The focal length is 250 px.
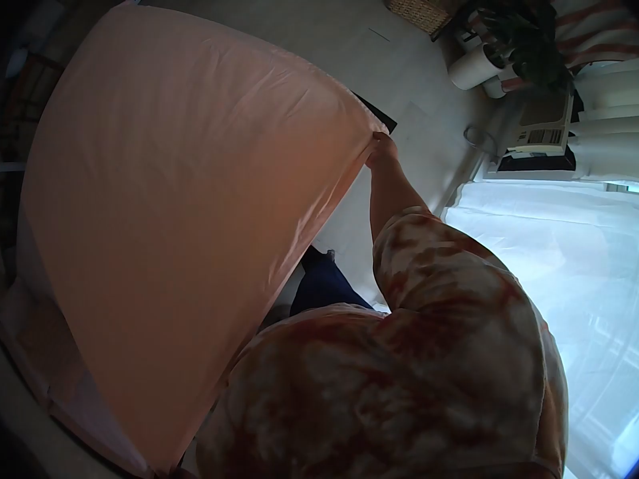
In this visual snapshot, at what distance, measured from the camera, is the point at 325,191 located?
49.6cm

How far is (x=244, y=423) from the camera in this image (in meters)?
0.17

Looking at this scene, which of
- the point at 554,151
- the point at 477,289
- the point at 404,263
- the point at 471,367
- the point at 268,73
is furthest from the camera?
the point at 554,151

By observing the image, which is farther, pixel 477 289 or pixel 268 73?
pixel 268 73

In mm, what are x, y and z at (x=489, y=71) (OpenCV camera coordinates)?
(926, -944, 874)

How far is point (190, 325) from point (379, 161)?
1.689ft

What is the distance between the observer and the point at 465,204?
3.434ft

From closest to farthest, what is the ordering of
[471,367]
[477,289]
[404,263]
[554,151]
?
[471,367]
[477,289]
[404,263]
[554,151]

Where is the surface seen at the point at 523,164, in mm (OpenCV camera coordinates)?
(1006, -375, 859)

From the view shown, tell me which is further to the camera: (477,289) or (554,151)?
(554,151)

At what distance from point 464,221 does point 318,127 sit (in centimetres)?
79.1

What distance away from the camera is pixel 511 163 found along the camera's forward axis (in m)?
0.96

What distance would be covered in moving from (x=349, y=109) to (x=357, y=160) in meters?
0.19

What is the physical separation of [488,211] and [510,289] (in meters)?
0.93

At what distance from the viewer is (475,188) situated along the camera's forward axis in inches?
40.98

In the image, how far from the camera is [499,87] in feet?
3.15

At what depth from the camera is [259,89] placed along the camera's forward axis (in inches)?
22.38

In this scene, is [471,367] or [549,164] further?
[549,164]

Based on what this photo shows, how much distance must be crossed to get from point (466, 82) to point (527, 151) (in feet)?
1.86

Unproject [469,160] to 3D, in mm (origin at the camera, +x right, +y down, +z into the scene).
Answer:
(869, -462, 1182)

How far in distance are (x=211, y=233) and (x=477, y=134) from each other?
4.895 feet

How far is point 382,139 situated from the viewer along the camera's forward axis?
53.2 cm

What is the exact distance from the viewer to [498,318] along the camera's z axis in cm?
12.3
